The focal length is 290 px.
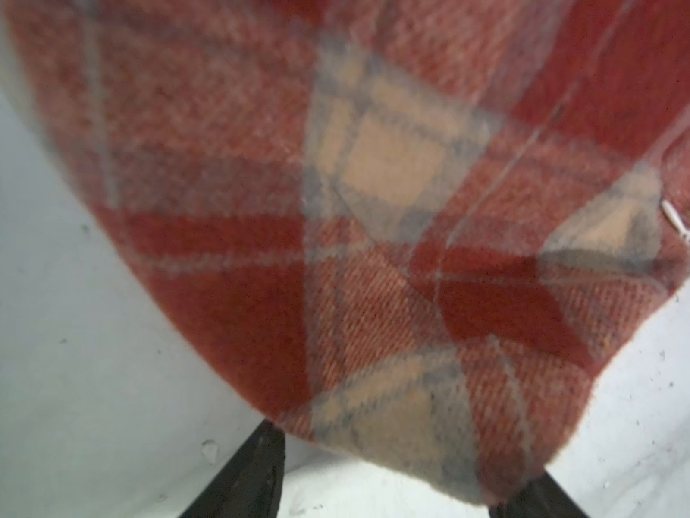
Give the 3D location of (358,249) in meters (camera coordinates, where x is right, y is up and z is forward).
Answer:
(0.004, 0.003, 0.085)

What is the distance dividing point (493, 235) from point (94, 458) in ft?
0.47

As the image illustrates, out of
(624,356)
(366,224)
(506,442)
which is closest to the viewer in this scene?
(506,442)

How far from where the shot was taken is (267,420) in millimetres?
92

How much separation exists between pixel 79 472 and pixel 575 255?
0.580ft

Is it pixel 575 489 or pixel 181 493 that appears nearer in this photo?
pixel 181 493

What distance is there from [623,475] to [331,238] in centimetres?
19.3

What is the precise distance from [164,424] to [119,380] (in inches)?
0.77

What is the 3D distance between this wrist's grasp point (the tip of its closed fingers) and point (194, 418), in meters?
0.06

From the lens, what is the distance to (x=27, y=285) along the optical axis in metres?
0.09

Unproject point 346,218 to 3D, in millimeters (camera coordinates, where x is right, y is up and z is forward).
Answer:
(1, 11, 84)

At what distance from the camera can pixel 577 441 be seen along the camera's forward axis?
0.13 meters

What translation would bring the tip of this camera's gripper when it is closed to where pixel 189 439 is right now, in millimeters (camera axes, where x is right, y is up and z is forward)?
(-62, -7, 9)

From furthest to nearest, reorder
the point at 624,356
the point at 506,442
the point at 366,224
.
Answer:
the point at 624,356, the point at 366,224, the point at 506,442

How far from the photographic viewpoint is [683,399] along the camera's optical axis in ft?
0.46

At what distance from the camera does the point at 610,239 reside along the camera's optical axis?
3.93 inches

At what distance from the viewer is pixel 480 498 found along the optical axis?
0.07 m

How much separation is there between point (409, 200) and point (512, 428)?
0.195ft

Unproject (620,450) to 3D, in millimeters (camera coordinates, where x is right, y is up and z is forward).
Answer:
(142, -92, 136)

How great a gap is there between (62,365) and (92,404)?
0.047 ft

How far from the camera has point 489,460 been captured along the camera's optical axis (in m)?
0.06

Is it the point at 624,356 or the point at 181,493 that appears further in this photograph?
the point at 624,356

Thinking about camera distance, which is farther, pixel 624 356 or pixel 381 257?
pixel 624 356

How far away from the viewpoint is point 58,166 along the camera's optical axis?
0.09 meters

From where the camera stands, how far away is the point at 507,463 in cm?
6.2

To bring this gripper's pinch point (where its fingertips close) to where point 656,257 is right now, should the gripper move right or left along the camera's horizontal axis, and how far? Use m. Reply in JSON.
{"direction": "right", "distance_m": 0.114}

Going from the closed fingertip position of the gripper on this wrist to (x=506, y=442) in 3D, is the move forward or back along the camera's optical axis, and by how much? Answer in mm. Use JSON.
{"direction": "back", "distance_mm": 32}
